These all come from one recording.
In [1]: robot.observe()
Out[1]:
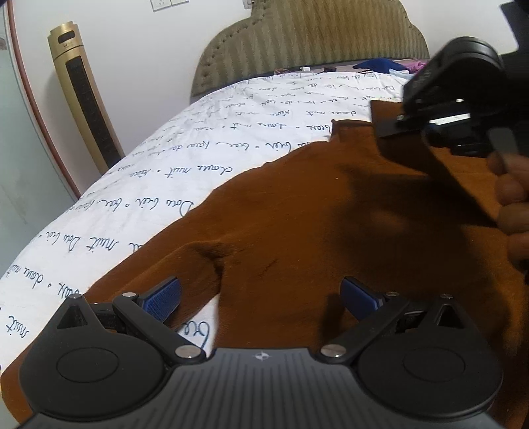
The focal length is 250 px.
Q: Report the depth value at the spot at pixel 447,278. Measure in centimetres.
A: 14.4
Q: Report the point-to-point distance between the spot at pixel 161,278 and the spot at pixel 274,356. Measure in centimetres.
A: 13.2
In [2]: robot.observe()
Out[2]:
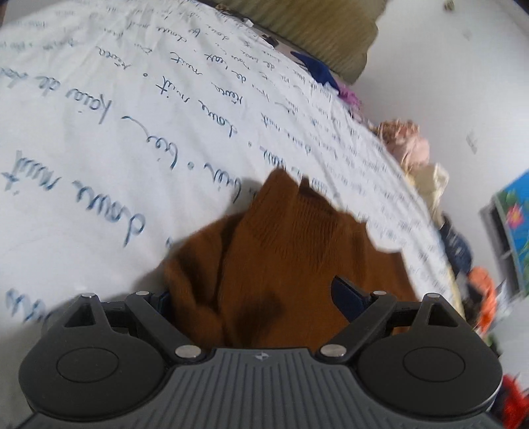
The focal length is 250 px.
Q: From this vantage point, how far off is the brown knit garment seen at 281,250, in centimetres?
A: 19.2
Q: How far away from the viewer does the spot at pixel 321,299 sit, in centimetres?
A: 19.8
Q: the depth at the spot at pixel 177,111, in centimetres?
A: 18.6
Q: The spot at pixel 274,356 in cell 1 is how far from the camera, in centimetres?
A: 5.9
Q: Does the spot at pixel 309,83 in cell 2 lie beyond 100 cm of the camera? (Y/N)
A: N
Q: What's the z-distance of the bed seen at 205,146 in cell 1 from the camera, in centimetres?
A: 35.8
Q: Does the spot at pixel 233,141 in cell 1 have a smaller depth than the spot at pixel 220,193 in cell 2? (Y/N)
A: N
